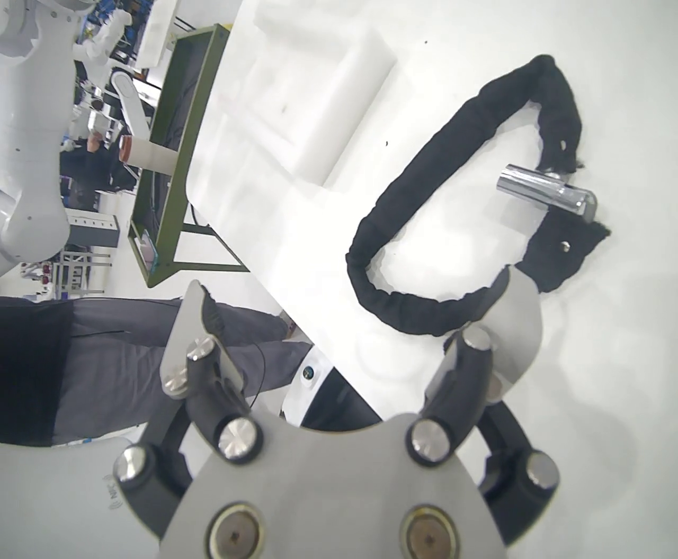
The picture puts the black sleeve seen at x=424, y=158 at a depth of 8.6 in.
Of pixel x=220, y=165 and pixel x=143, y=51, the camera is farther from pixel x=143, y=51.
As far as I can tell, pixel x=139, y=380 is 28.0 in from the camera.
